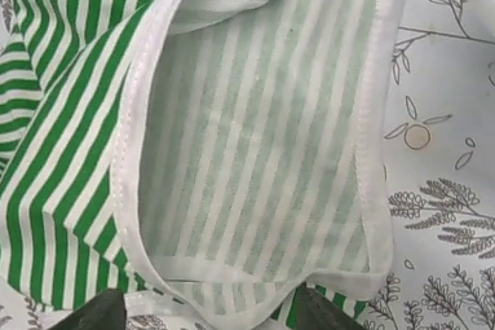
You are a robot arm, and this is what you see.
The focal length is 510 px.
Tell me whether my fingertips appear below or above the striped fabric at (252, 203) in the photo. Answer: below
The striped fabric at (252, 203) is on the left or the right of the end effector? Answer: right
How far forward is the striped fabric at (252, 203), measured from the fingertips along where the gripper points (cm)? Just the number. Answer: 7.1
